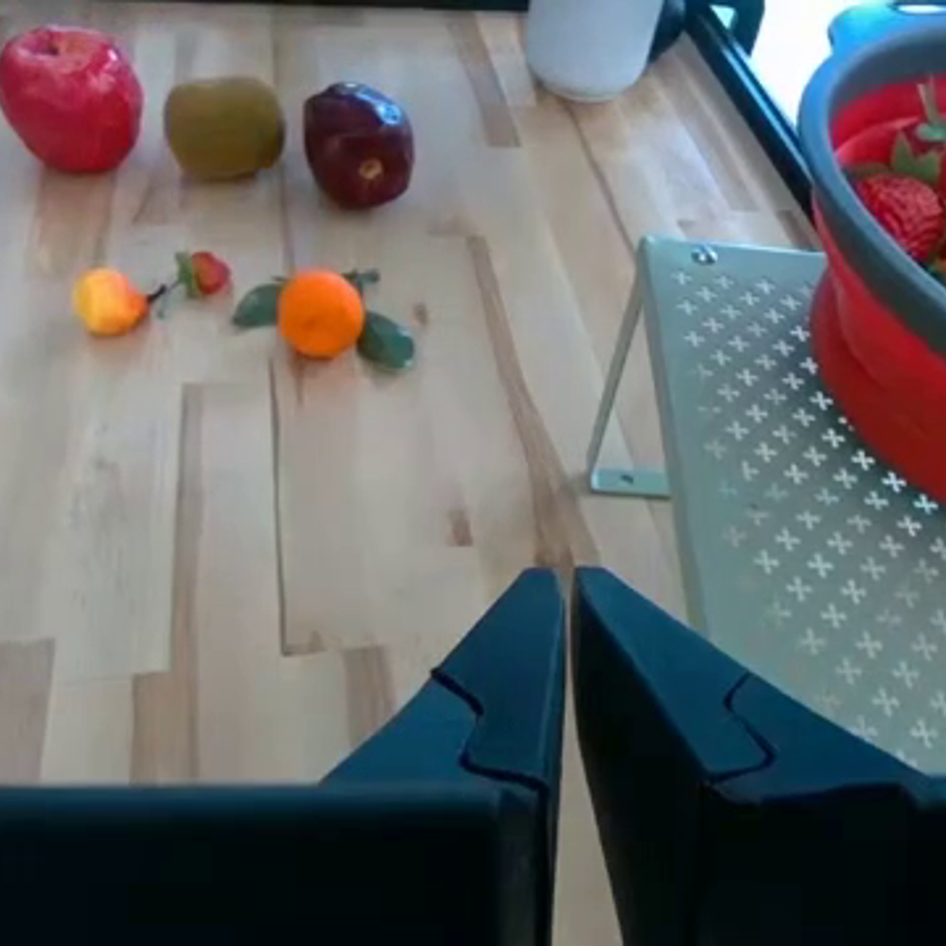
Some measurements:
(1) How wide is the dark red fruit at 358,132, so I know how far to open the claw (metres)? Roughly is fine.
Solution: 0.06 metres
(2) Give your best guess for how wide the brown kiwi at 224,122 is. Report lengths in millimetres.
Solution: 65 millimetres
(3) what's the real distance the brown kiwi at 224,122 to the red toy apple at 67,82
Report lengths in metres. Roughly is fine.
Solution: 0.09 metres
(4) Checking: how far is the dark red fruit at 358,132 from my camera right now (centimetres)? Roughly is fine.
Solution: 49 centimetres
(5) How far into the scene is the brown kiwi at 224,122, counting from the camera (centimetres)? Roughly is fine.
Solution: 49 centimetres
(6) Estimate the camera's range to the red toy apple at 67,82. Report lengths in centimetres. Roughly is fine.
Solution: 47 centimetres
